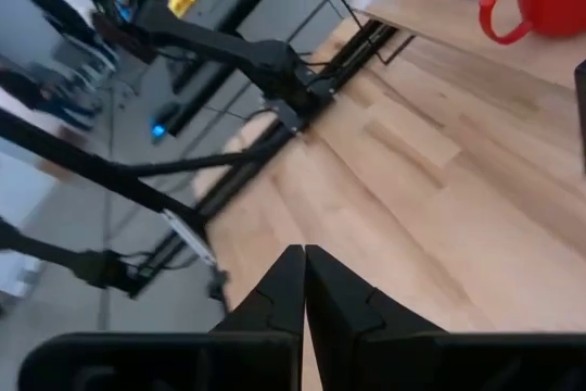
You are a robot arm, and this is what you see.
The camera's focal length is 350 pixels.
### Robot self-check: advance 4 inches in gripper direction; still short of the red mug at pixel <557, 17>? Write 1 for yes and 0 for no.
1

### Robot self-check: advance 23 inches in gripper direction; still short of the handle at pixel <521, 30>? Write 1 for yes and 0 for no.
0

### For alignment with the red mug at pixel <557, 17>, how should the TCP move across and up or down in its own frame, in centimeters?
Go 23.6 centimeters to the right and 9.6 centimeters up.

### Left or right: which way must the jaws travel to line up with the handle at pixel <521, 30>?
right

